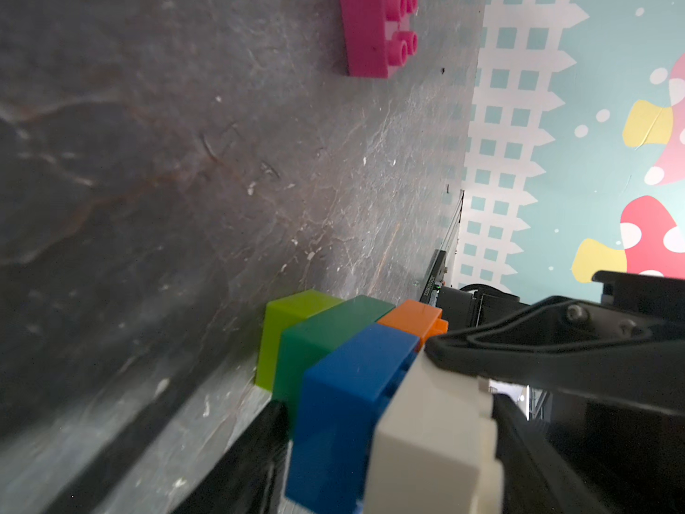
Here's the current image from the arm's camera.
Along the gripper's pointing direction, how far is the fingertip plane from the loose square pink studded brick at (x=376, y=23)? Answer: Looks like 3.6 in.
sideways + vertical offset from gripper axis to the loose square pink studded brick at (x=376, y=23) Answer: Shift 0.1 in to the left and 4.1 in up.
